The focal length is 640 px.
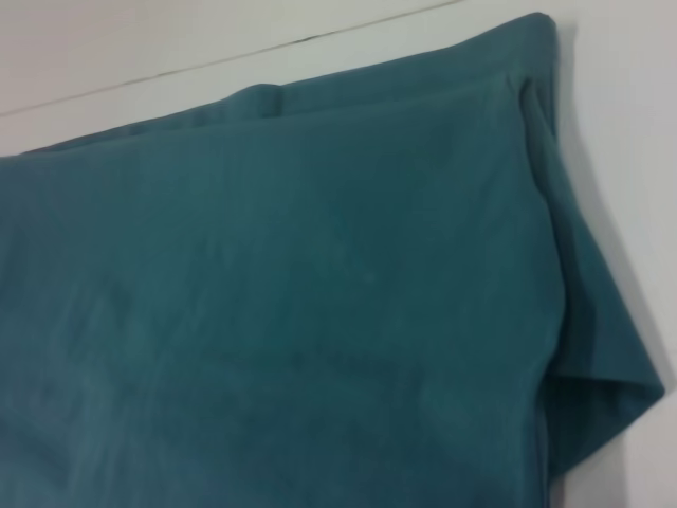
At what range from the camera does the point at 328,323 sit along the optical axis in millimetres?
284

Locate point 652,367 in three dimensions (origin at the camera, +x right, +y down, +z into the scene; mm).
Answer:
(105, 38, 221)

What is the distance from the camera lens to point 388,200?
0.991 ft

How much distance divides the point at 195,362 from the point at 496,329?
0.145 m

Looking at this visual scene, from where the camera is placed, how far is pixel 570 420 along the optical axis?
8.92 inches

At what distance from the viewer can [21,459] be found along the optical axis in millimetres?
328

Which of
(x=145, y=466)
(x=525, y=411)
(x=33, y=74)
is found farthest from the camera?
(x=33, y=74)

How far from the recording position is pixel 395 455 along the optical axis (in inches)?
9.53

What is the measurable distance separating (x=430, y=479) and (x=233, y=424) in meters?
0.093

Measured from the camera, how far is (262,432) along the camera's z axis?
27.2cm

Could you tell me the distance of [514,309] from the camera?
247 mm

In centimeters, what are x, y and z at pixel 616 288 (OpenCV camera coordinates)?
(10.0, 1.2, 23.9)

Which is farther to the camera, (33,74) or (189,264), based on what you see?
(33,74)

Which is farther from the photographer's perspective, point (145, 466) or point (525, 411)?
point (145, 466)

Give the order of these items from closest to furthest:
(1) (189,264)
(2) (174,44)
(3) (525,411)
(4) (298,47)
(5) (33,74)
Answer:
(3) (525,411) → (1) (189,264) → (4) (298,47) → (2) (174,44) → (5) (33,74)

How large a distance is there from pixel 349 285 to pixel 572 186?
0.104 metres

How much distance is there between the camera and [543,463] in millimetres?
221

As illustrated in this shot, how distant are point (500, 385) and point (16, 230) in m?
0.350

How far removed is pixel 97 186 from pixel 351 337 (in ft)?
0.762

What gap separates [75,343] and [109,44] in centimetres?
26.3

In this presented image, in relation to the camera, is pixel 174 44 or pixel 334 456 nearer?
pixel 334 456

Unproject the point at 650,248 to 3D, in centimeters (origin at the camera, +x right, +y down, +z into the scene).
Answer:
(11.5, -0.3, 24.4)

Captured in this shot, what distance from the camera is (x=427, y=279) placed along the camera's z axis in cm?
27.2
